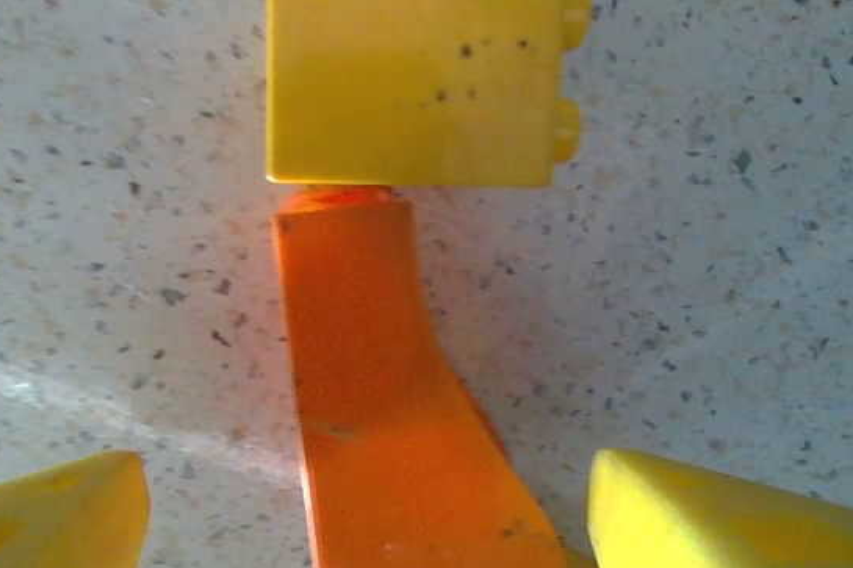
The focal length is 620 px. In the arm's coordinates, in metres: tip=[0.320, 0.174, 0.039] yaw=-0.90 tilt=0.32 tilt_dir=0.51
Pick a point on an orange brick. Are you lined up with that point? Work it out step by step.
Orange brick: at (393, 420)
Where the gripper would land: (363, 465)
Error right in the image: about 0.005 m
Error up in the image: about 0.006 m
Image right, in the arm's axes = (cos(yaw), sin(yaw)) = (cos(-0.90), sin(-0.90)) = (0.622, -0.783)
Image up, in the arm's axes = (-sin(yaw), cos(yaw)) = (0.783, 0.622)
Move = error right * image right + error up * image up = 0.005 * (0.622, -0.783) + 0.006 * (0.783, 0.622) = (0.008, 0.000) m
New position = tip + move = (0.320, 0.174) + (0.008, 0.000) = (0.328, 0.174) m
Length of the move = sqrt(0.008^2 + 0.000^2) = 0.008 m
Lined up (within 0.02 m)? 0.008 < 0.02, so yes
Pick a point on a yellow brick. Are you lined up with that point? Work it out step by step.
Yellow brick: at (417, 60)
Where the gripper would land: (363, 465)
Error right in the image: about 0.007 m
Error up in the image: about 0.061 m
Image right, in the arm's axes = (cos(yaw), sin(yaw)) = (cos(-0.90), sin(-0.90)) = (0.622, -0.783)
Image up, in the arm's axes = (-sin(yaw), cos(yaw)) = (0.783, 0.622)
Move = error right * image right + error up * image up = 0.007 * (0.622, -0.783) + 0.061 * (0.783, 0.622) = (0.052, 0.032) m
New position = tip + move = (0.320, 0.174) + (0.052, 0.032) = (0.372, 0.206) m
Length of the move = sqrt(0.052^2 + 0.032^2) = 0.061 m
Lined up (within 0.02 m)? 0.061 >= 0.02, so no
